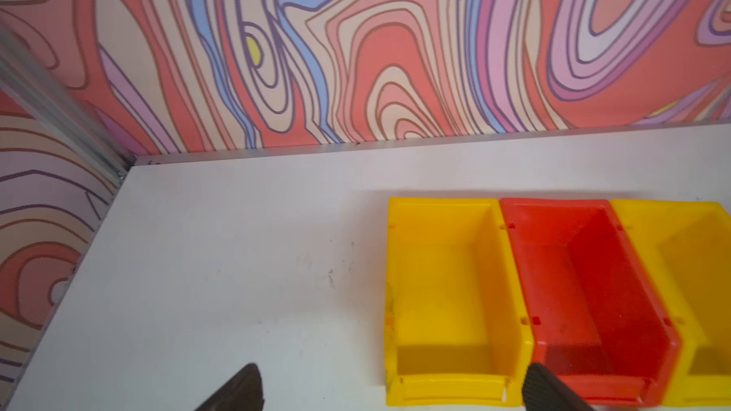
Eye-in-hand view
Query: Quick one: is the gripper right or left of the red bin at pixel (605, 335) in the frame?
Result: left
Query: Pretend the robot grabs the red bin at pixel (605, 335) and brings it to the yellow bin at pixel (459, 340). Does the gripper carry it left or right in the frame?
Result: left
